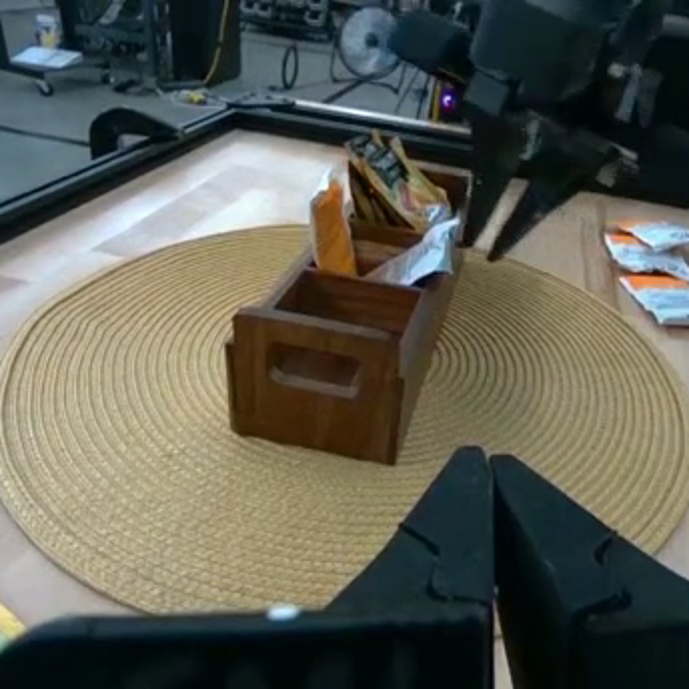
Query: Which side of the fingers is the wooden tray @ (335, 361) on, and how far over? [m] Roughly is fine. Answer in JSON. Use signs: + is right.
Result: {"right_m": -0.05}
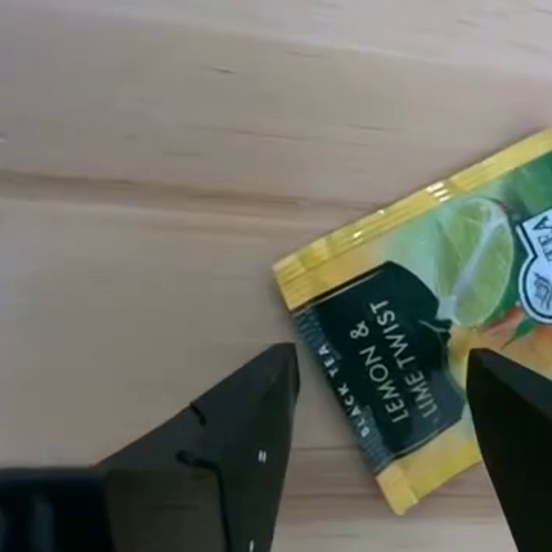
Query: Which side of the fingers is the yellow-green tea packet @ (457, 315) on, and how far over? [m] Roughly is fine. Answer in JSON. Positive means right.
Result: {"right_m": 0.02}
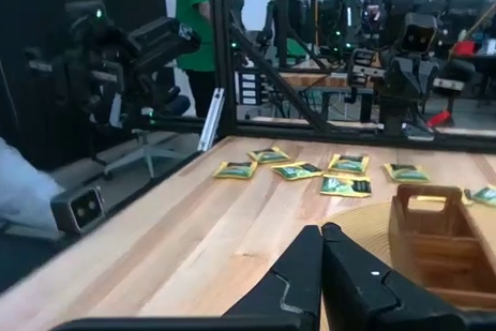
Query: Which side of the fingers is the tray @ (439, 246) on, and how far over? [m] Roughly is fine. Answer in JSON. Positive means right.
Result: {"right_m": 0.13}
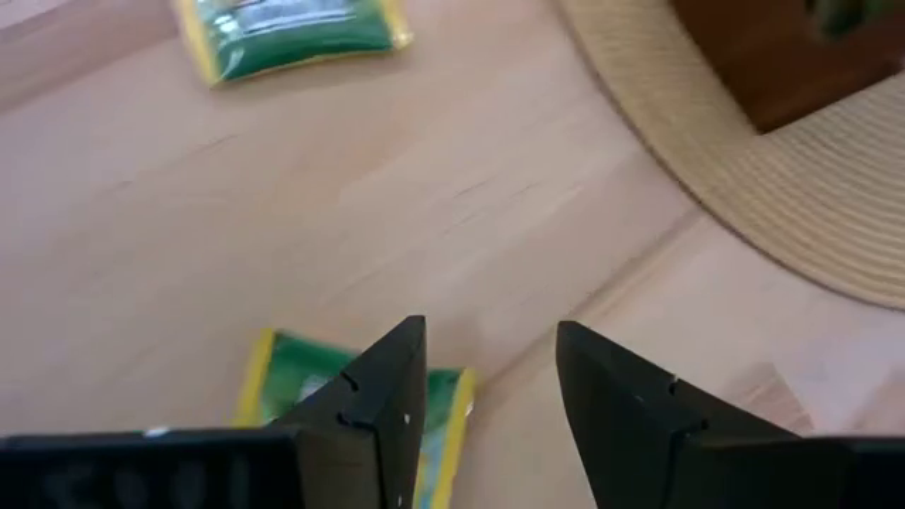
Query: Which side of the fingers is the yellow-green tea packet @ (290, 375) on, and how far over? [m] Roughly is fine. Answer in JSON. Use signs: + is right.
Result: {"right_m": -0.06}
